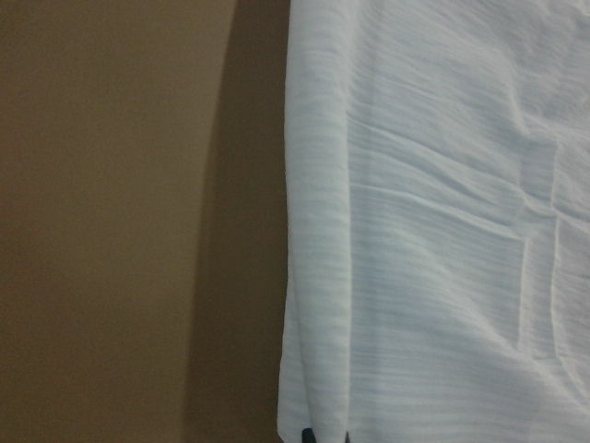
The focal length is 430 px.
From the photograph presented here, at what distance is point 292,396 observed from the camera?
162 millimetres

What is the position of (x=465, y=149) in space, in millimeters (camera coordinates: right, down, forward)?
(88, -39, 224)

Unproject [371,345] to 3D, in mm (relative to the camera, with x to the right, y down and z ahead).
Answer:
(34, 55, 194)

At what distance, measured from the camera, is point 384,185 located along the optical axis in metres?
0.204

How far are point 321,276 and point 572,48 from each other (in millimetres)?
231

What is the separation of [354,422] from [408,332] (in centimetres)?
4.7

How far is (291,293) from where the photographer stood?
167mm

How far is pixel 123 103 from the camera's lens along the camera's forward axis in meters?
0.170

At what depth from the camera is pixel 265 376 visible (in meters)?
0.177

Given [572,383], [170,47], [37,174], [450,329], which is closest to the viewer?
[37,174]

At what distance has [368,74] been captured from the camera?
20.8 centimetres

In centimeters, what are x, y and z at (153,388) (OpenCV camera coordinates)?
(-5.4, 6.2, 16.2)

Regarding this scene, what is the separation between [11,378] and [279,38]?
17.4cm

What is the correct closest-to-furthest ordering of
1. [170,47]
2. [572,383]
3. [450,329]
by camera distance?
[170,47] < [450,329] < [572,383]

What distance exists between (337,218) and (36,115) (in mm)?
119

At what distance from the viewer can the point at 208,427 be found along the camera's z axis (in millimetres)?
167

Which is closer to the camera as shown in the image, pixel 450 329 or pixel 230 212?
pixel 230 212

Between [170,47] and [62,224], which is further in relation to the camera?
[170,47]

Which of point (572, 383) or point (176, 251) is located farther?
point (572, 383)

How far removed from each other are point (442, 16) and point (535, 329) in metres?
0.174

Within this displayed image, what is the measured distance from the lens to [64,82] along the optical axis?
0.163 metres

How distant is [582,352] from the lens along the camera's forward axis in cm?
23.9
